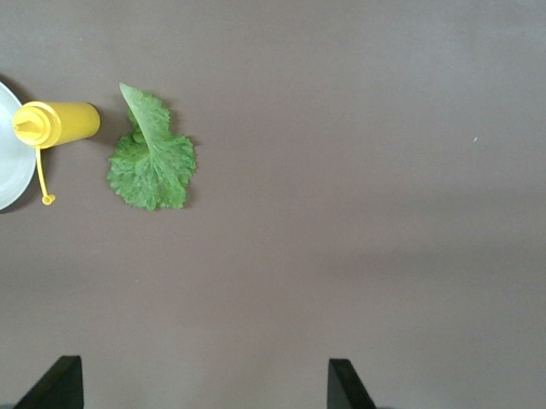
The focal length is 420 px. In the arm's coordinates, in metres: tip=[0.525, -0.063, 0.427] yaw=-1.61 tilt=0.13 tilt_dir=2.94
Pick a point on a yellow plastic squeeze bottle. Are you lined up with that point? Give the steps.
Yellow plastic squeeze bottle: pixel (44, 124)
Going straight down, the gripper lands at: (232, 185)
Offset right in the image ≈ -0.182 m
Offset up in the image ≈ 0.088 m
Image right, in the arm's axes = (cos(yaw), sin(yaw)) = (cos(-1.61), sin(-1.61)) = (-0.039, -0.999)
Image up, in the arm's axes = (-sin(yaw), cos(yaw)) = (0.999, -0.039)
Move = offset right · image right + offset up · image up = -0.182 · (-0.039, -0.999) + 0.088 · (0.999, -0.039) = (0.095, 0.178) m
Target = tip + move = (0.525, -0.063) + (0.095, 0.178) = (0.620, 0.115) m
Distance to move = √(0.095² + 0.178²) = 0.202 m
Lined up (within 0.02 m)? 0.202 ≥ 0.02, so no
